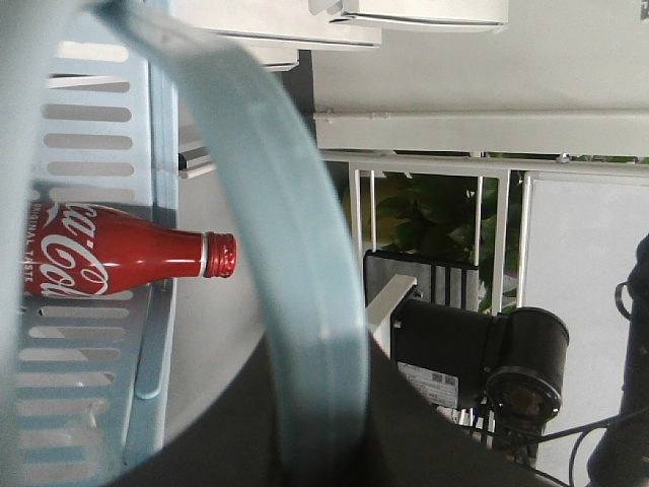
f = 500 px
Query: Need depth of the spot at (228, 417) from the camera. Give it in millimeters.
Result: About 74 mm.
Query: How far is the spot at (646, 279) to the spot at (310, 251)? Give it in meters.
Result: About 0.384 m.
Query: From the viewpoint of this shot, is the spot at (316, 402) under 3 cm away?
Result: No.
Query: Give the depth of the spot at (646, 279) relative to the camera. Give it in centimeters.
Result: About 36.8 cm.
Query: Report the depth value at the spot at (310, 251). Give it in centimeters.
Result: About 7.4 cm.
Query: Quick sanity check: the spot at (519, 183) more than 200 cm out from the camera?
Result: No.
